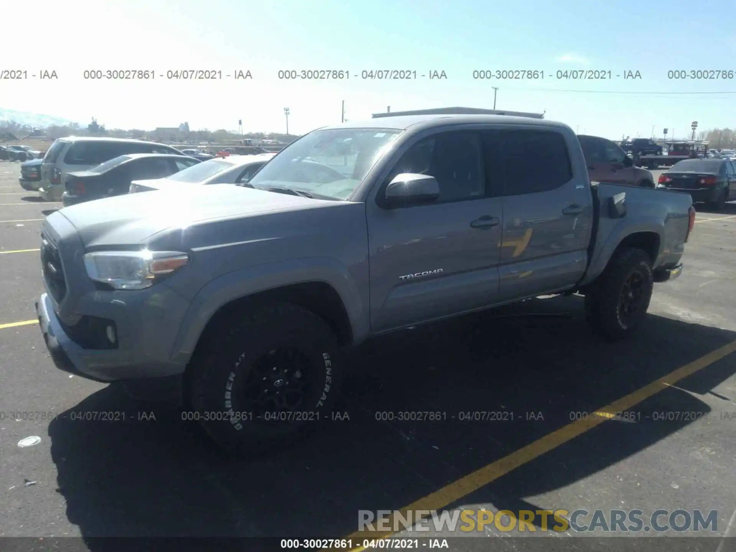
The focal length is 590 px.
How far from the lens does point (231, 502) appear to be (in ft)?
10.1

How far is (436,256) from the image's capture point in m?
4.07

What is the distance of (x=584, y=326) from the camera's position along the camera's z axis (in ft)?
20.6

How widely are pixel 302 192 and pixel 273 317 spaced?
41.6 inches

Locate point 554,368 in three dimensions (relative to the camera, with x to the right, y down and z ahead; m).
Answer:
(1.60, 0.80, 5.09)

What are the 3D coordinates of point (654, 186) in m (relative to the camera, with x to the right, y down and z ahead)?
(8.50, -2.65, 17.67)

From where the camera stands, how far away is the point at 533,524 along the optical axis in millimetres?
3031

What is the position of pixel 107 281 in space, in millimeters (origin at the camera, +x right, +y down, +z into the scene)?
(-1334, 28, 3047)

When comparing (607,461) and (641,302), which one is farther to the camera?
(641,302)

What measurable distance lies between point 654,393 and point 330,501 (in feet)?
9.40

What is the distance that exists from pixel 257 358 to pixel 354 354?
6.59 ft

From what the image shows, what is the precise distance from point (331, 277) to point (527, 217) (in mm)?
1876

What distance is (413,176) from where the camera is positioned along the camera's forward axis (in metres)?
3.72

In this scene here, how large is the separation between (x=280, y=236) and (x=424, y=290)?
1171 mm

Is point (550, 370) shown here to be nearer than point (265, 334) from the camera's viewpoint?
No

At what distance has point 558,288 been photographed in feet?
16.8

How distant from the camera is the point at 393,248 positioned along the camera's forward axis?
383 cm

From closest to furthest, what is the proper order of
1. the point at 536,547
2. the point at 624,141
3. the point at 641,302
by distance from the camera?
the point at 536,547, the point at 641,302, the point at 624,141

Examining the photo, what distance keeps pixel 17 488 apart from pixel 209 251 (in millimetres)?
1608

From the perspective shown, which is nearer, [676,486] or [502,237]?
[676,486]

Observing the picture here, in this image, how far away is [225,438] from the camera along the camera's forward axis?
131 inches

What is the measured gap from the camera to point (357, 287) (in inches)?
146

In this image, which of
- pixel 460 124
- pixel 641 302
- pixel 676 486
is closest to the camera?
pixel 676 486
